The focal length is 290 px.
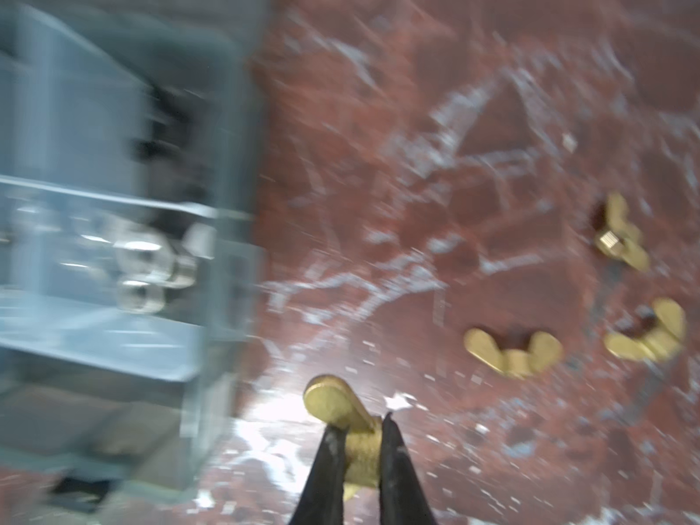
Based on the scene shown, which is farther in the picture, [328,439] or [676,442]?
[676,442]

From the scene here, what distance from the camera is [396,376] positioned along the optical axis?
17.6cm

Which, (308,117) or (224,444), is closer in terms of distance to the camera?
(308,117)

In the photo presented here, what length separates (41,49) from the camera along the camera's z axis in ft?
0.397

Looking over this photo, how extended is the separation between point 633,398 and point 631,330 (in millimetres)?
37

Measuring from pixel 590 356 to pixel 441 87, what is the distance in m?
0.164

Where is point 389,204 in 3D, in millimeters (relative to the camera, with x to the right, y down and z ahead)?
(23, -31, 168)

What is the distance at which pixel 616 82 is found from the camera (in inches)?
5.95

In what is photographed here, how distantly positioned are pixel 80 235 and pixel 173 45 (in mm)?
94

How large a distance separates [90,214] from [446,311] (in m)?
0.190

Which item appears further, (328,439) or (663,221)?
(663,221)

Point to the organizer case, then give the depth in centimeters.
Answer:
[84, 327], 15.1 centimeters

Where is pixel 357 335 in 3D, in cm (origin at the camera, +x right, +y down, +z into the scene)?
(0.5, 4.1, 17.6)

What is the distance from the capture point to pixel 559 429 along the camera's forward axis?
0.555ft

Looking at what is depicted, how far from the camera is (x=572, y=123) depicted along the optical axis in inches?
6.10

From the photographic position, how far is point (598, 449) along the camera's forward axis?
0.551ft

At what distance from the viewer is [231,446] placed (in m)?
0.191

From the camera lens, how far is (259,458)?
19.0 centimetres
